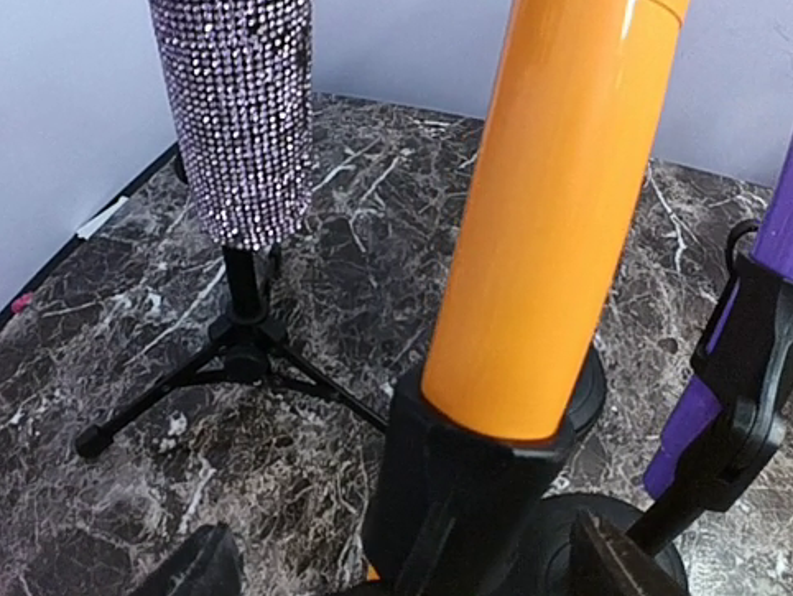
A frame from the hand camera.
Sideways, where's the stand located at (245, 336) compared to the fingertips in centimetres? Round it. Return JSON. Count right as positive. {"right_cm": -8}
how much further forward from the gripper tips to the stand located at (245, 336)
(in centimetres) Round it. Return JSON. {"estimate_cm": 18}
